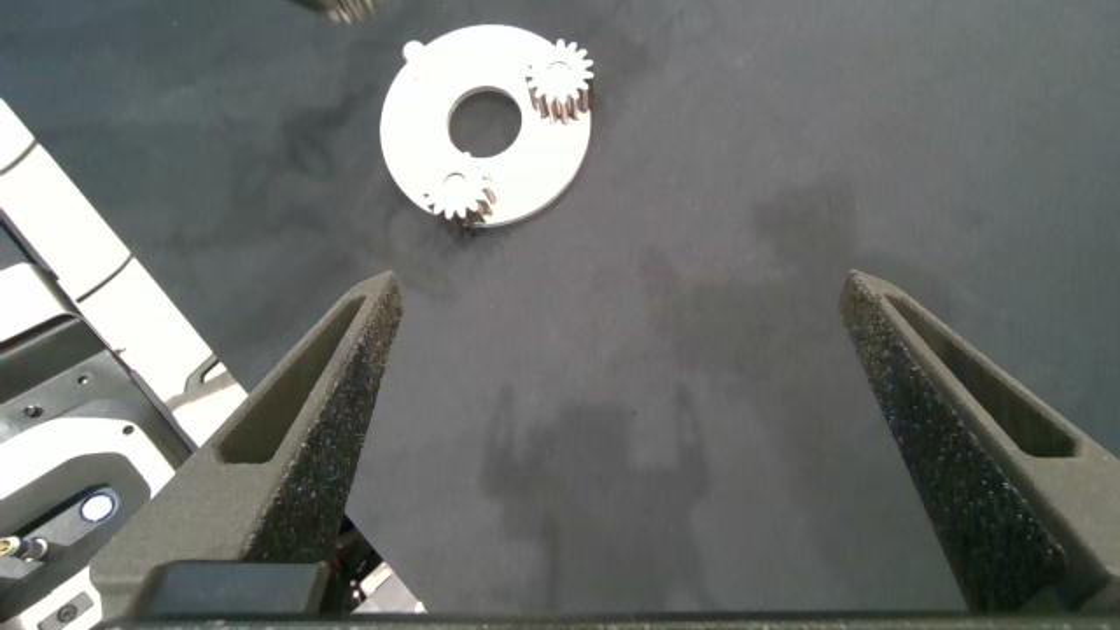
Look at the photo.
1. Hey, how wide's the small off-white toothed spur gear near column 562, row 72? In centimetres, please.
3.9 cm
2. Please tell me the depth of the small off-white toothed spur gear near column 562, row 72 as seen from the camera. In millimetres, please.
351 mm
